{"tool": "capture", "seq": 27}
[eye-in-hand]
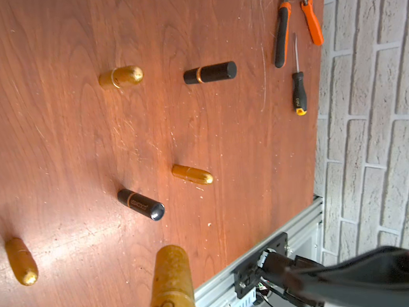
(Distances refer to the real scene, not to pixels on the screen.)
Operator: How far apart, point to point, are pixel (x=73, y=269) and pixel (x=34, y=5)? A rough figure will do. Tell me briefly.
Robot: The distance of pixel (x=73, y=269) from pixel (x=34, y=5) is about 28 cm.
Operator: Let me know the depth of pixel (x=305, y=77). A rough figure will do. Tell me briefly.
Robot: From the lens, pixel (x=305, y=77) is about 66 cm away.
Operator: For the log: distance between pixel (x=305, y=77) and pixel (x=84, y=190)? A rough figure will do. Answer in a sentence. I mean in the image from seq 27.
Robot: In the real scene, pixel (x=305, y=77) and pixel (x=84, y=190) are separated by 55 cm, point to point.
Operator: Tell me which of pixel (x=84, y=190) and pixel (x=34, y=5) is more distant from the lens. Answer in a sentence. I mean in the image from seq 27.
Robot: Between pixel (x=84, y=190) and pixel (x=34, y=5), the greater distance from the camera belongs to pixel (x=84, y=190).
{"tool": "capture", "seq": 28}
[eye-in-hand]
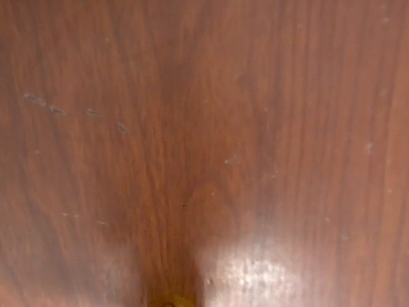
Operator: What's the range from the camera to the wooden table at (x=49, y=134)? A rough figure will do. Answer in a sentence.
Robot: The wooden table at (x=49, y=134) lies at roughly 8 cm from the camera.
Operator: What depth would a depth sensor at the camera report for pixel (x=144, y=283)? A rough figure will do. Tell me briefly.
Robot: Looking through the camera, pixel (x=144, y=283) is about 10 cm away.
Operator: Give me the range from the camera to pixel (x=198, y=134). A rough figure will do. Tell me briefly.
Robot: Pixel (x=198, y=134) has a depth from the camera of 9 cm.
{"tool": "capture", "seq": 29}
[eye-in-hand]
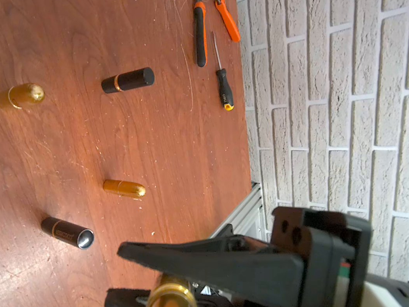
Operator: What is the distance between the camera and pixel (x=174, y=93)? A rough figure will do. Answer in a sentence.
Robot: The distance from the camera to pixel (x=174, y=93) comes out to 48 cm.
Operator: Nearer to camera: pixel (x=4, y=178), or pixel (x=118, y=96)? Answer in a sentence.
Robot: Between pixel (x=4, y=178) and pixel (x=118, y=96), the one closer to the camera is pixel (x=4, y=178).
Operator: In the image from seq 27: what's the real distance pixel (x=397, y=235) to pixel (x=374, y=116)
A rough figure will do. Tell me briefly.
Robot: The Euclidean distance from pixel (x=397, y=235) to pixel (x=374, y=116) measures 29 cm.
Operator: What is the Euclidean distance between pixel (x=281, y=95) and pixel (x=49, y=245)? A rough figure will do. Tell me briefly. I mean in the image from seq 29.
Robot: As the crow flies, pixel (x=281, y=95) to pixel (x=49, y=245) is 63 cm.
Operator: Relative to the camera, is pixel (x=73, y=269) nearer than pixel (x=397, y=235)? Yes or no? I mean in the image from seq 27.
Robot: Yes
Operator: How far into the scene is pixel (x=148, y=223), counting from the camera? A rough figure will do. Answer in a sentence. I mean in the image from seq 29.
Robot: The distance from the camera to pixel (x=148, y=223) comes out to 43 cm.
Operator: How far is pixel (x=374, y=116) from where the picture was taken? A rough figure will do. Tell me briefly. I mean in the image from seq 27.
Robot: Pixel (x=374, y=116) sits 69 cm from the camera.
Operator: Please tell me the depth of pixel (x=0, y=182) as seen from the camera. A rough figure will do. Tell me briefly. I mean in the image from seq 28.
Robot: Measured from the camera, pixel (x=0, y=182) is 8 cm away.
